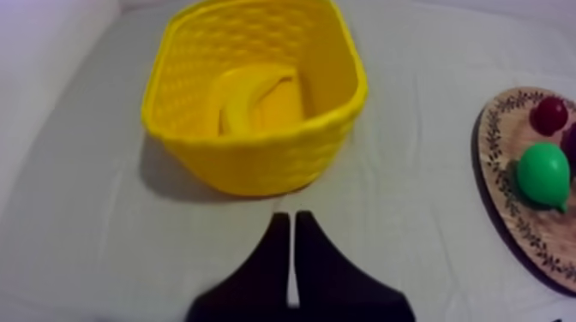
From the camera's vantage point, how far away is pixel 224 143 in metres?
0.237

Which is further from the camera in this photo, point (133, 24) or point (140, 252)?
point (133, 24)

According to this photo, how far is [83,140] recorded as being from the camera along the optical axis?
410 mm

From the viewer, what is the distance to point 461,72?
45.4cm

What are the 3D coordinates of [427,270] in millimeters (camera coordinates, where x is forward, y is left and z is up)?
(282, -132, -101)

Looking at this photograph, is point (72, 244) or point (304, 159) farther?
point (72, 244)

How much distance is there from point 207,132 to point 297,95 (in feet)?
0.404

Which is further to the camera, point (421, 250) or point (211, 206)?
point (211, 206)

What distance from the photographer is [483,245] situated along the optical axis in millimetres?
290

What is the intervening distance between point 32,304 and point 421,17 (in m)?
0.754

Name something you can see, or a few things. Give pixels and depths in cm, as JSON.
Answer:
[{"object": "banana", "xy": [251, 98], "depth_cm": 40.6}, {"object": "yellow basket", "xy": [257, 149], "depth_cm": 24.6}]

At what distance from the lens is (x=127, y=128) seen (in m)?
0.415

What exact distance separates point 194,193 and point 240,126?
0.092 m

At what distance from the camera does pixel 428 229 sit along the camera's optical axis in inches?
12.10

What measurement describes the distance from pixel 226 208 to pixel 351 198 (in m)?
0.129

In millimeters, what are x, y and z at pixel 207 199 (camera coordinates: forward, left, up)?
(343, 84, -38)

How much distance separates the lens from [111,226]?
0.329 meters

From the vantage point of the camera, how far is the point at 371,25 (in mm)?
534
